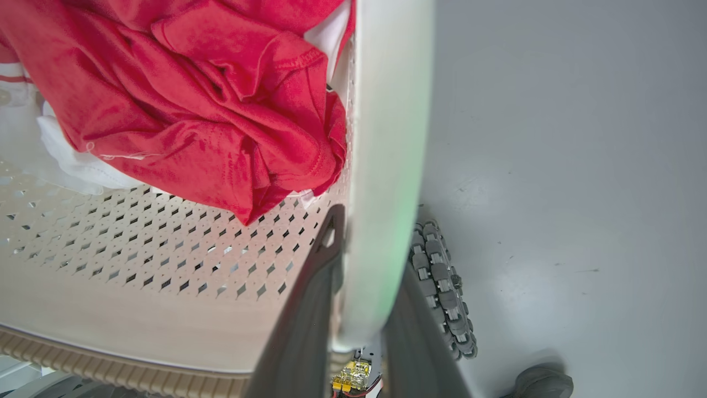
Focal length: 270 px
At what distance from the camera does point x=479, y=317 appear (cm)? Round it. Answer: 56cm
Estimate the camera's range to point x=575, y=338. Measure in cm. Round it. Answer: 55cm
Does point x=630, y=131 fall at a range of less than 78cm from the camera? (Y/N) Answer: Y
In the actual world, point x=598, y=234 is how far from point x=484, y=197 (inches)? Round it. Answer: 8in
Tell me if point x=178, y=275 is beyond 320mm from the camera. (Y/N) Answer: N
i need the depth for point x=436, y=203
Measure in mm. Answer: 460mm
